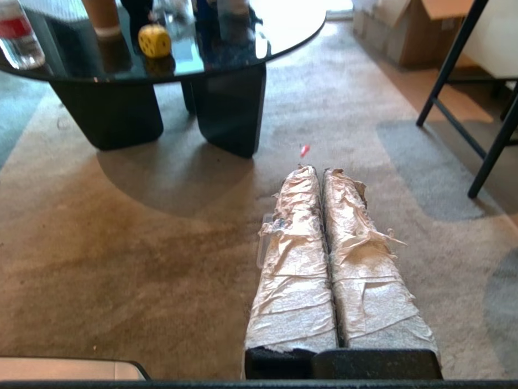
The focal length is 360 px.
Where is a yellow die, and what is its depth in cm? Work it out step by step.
Pixel: (153, 37)
Opposite edges: (154, 24), (154, 57)
Size in the image = 57 - 24 = 33 px
Actual size ~ 6.8 cm
Distance = focal length * actual size / size in the image = 360 * 6.8 / 33 = 74.2 cm
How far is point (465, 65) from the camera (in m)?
1.791
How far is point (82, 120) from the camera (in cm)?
113.2
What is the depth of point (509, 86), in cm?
159.7
